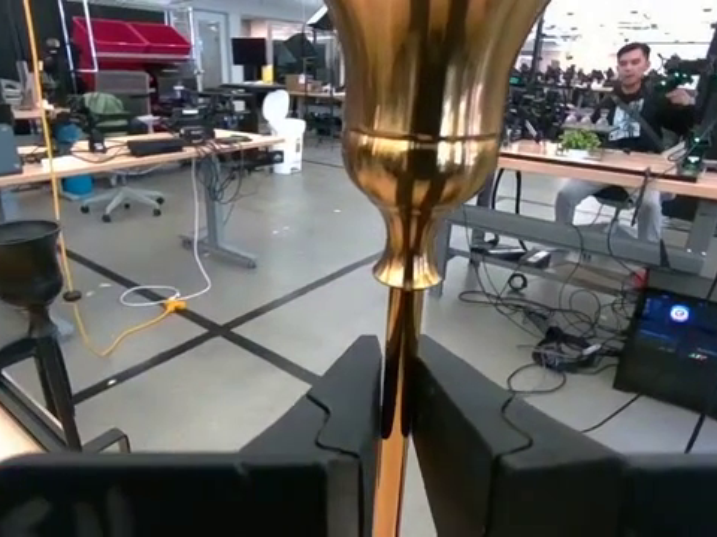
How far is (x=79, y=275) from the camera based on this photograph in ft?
9.39

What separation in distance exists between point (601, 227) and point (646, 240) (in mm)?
260

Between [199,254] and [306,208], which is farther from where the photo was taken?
[306,208]

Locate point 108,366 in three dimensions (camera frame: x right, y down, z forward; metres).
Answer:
(-1.083, 0.423, 2.046)

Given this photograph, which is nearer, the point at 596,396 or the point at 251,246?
the point at 596,396

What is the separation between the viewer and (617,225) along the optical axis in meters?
2.33

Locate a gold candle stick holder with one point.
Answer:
[420, 142]

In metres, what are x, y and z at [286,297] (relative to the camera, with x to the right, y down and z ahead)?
(-0.405, 0.163, 2.690)

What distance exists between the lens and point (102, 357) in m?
2.10

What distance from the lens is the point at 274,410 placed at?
183.2cm

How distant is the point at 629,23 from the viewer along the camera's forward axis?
353.7 centimetres

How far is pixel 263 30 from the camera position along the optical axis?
5.43 m

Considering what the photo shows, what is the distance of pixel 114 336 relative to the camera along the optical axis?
88.94 inches

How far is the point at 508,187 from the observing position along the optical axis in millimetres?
3063

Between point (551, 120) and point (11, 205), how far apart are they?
8.604ft

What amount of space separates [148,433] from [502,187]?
238.5 cm

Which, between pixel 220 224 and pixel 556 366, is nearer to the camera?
pixel 556 366

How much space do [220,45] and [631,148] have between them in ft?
14.40
